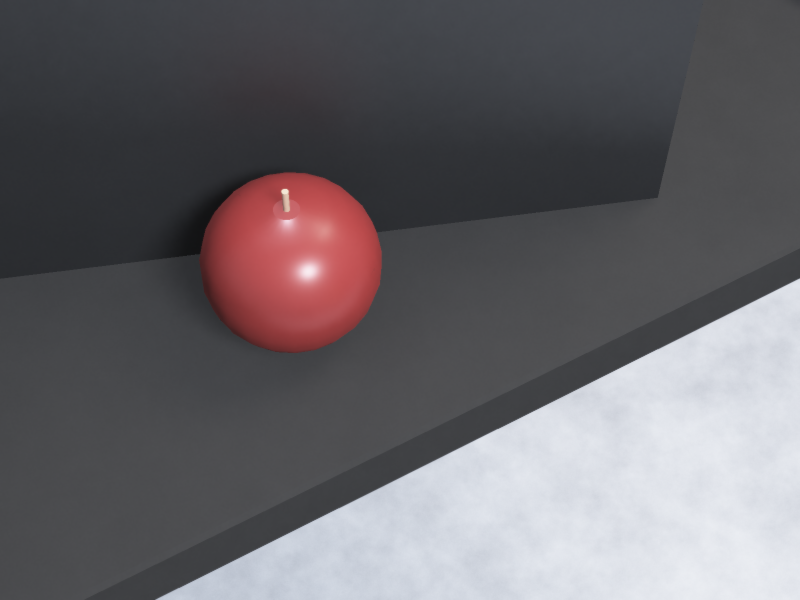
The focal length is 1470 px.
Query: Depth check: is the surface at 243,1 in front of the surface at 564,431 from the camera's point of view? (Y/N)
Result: Y
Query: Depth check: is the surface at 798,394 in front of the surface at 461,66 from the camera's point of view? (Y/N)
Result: N
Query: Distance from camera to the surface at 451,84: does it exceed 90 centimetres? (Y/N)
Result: N
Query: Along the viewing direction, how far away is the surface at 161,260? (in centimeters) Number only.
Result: 60.1
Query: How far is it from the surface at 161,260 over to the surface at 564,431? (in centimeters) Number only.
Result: 82.5
